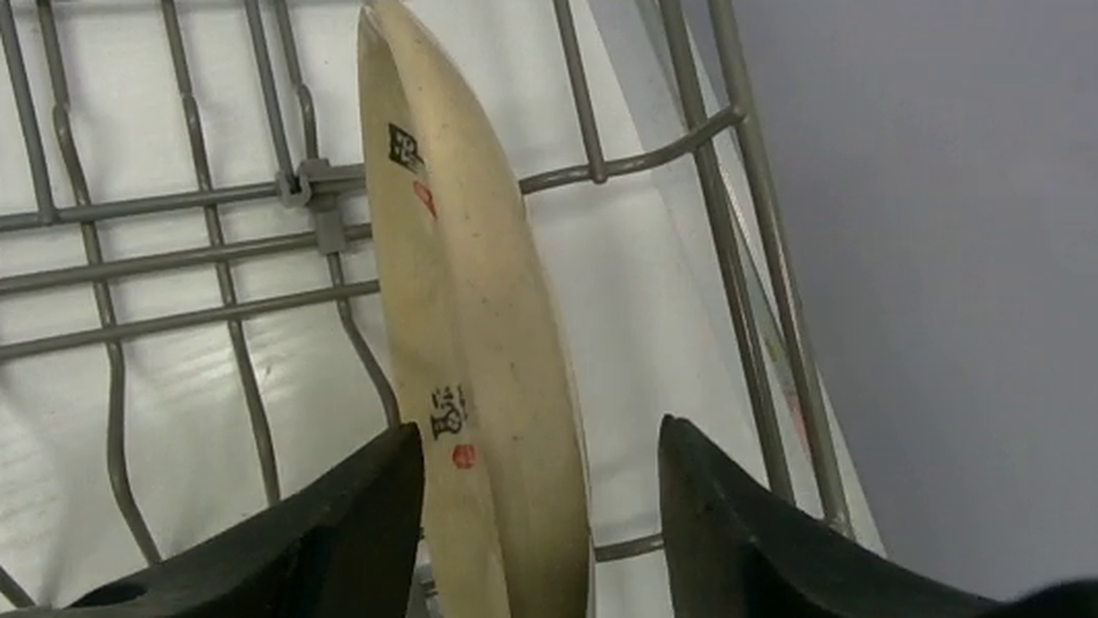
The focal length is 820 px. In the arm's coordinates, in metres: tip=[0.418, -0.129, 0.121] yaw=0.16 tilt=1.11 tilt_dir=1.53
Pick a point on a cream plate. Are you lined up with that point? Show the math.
Cream plate: pixel (458, 309)
Where the gripper would land if lowered vertically: (431, 461)
Offset right in the image ≈ -0.024 m (measured parallel to the ground, though from here the point appears right of the landing spot)
Offset up in the image ≈ 0.015 m
Image right, in the arm's axes = (cos(yaw), sin(yaw)) = (cos(0.16), sin(0.16)) = (0.987, 0.159)
Image up, in the arm's axes = (-sin(yaw), cos(yaw)) = (-0.159, 0.987)
Move = offset right × image right + offset up × image up = -0.024 × (0.987, 0.159) + 0.015 × (-0.159, 0.987) = (-0.026, 0.011) m
Target = tip + move = (0.418, -0.129) + (-0.026, 0.011) = (0.392, -0.118) m
Length of the move = √((-0.026)² + 0.011²) = 0.028 m
Lined up (within 0.02 m)? 0.028 ≥ 0.02, so no
